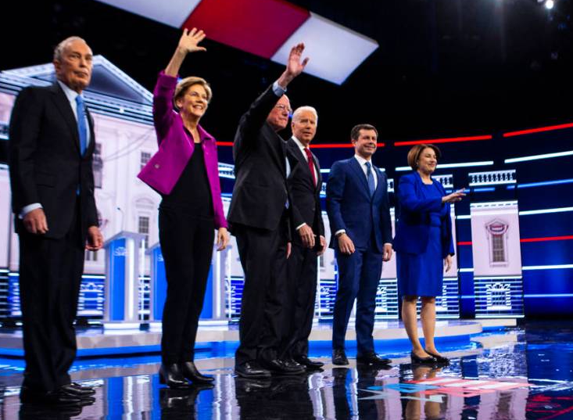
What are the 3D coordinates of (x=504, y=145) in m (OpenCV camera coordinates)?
(4.06, -1.20, 11.15)

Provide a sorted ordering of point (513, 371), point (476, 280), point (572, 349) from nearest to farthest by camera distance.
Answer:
point (513, 371), point (572, 349), point (476, 280)

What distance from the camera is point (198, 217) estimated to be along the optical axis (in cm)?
244

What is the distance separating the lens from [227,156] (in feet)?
36.2

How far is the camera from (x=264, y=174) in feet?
8.93

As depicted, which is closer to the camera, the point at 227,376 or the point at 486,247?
the point at 227,376

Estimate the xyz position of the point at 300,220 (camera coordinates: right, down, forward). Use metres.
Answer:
(0.07, 0.05, 2.91)

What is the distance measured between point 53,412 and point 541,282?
10.3 m

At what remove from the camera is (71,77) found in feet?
7.18

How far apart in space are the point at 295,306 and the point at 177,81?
1.31 metres

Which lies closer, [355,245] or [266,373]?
[266,373]

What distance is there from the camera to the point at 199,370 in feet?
10.8

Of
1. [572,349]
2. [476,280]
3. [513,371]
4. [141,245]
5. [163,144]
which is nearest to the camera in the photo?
[163,144]

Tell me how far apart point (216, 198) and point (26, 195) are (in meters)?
0.80

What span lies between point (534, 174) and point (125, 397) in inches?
401

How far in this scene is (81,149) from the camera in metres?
2.15

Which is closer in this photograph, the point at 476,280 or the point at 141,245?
the point at 141,245

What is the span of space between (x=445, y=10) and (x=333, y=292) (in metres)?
5.02

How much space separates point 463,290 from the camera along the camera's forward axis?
10751 mm

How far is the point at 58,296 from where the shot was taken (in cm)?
203

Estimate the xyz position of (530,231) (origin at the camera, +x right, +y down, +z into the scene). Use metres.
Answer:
(4.44, 0.40, 10.95)

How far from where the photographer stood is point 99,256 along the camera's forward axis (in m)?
9.30

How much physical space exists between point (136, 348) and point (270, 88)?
303cm
